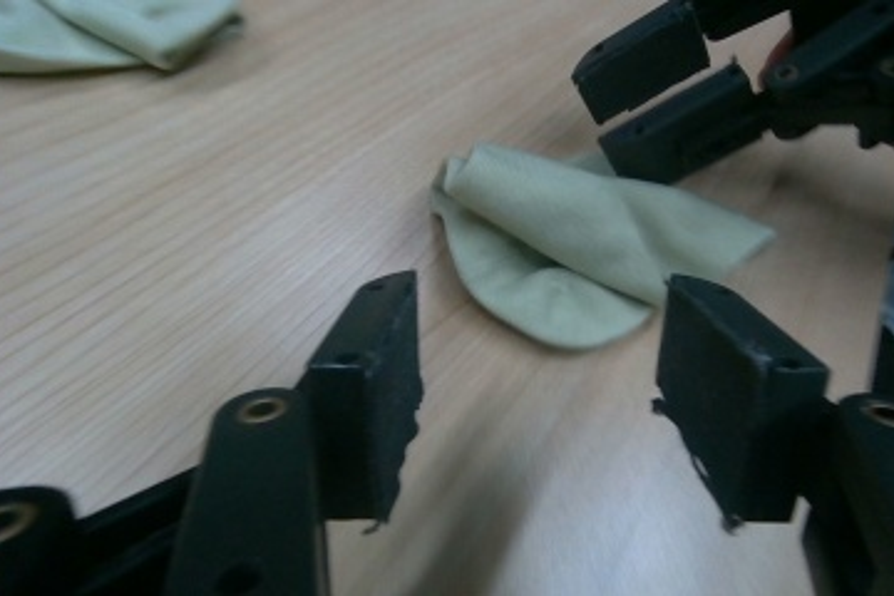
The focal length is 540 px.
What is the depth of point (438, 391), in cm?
13.6
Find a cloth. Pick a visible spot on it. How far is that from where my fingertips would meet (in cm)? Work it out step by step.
Where the fingertips would meet: pixel (537, 334), depth: about 11.4 cm
Cloth: pixel (569, 239), depth: about 15.1 cm
Forward = object depth - fingertip depth = 15.1 - 11.4 = 3.7 cm
Right of the fingertips: about 1.2 cm
Down from the fingertips: about -2.4 cm
Total distance = sqrt(forward^2 + right^2 + down^2) = sqrt(3.7^2 + 1.2^2 + (-2.4)^2) = 4.6 cm
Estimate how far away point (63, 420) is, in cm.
11.1
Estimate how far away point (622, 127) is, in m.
0.151
